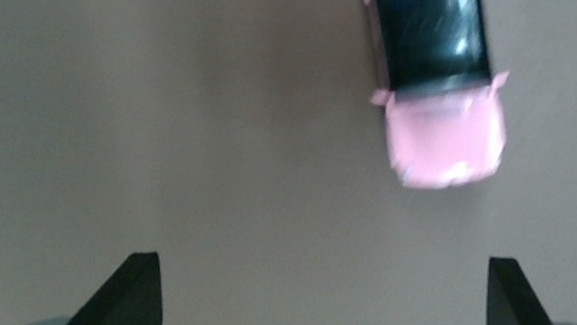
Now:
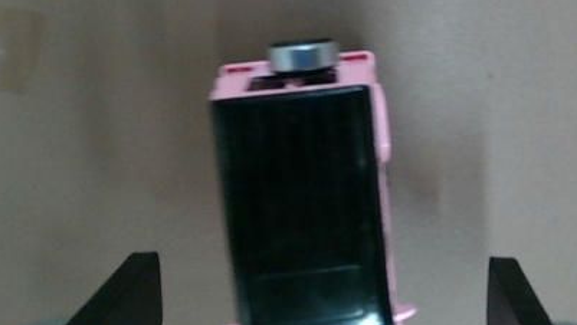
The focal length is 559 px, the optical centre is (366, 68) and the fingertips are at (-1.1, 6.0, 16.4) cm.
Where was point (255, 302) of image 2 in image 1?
[398, 59]
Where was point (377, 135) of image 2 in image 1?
out of view
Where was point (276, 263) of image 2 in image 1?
[411, 31]
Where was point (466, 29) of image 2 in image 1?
out of view
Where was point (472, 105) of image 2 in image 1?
out of view
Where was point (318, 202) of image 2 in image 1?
out of view
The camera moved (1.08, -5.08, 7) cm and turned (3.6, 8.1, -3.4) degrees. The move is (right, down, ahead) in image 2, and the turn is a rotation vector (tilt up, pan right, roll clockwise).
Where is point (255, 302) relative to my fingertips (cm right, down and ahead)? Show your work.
Match in image 1: (398, 59)
Lens distortion: small
Corrected for the turn = (398, 59) rotated by (-3.6, -8.1, 3.4) degrees = (318, 94)
Disparity in y = 94 - 302 = -208 px
Pixels from centre = 94 - 68 = 26 px
Depth = (focal length · move down - pixels from centre · move ahead) / disparity = (559 · (-5.08) - 26 · 7) / (-208) = (-2839.72 - 182) / (-208) = -3021.72 / (-208) = 14.5 cm
Right of the camera = (x - centre x) · depth / focal length = (255 - 366) · 14.5 / 559 = -2.9 cm
Down from the camera = (y - centre y) · depth / focal length = (302 - 68) · 14.5 / 559 = 6.1 cm
Offset = (right, down, depth) - fingertips = (-2.9, 6.1, 14.5) - (-1.1, 6.0, 16.4) = (-1.8, 0.1, -1.9) cm
Would closing now pinch that exact spot? yes
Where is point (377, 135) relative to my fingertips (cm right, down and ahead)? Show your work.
Match in image 1: out of view, so can't triangulate
Depth by eye ≈ 14.9 cm
Right of the camera = (x - centre x) · depth / focal length = (377 - 366) · 14.9 / 559 = 0.3 cm
Down from the camera = (y - centre y) · depth / focal length = (135 - 68) · 14.9 / 559 = 1.8 cm
Offset = (right, down, depth) - fingertips = (0.3, 1.8, 14.9) - (-1.1, 6.0, 16.4) = (1.4, -4.2, -1.5) cm
Would closing now pinch that exact spot? no
